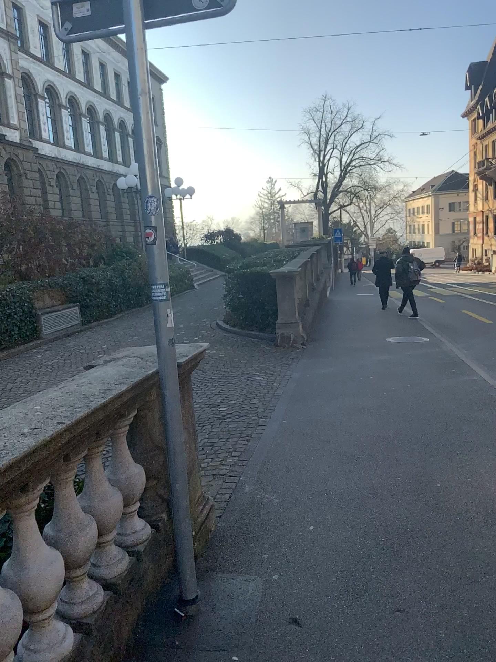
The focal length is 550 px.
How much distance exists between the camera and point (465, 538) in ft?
9.63

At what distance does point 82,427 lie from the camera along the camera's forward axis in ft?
6.03

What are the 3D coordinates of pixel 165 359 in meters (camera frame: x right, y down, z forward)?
(-0.37, 0.16, 2.48)

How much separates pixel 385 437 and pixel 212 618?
2545 mm

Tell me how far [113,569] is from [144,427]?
793mm

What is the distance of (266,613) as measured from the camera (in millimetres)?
2365

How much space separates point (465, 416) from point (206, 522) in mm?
2891

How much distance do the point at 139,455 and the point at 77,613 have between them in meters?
0.95

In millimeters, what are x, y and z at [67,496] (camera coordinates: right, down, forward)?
(-625, 601, 1910)

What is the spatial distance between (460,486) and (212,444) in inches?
78.6

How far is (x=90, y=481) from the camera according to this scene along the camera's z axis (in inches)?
86.8

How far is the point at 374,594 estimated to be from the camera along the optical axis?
247 cm

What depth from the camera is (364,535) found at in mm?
2979

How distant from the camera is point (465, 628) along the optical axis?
2240 millimetres

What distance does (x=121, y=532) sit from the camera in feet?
8.28

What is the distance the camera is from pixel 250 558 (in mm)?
2789

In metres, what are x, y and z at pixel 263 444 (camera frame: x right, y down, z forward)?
(0.14, 0.99, 4.50)
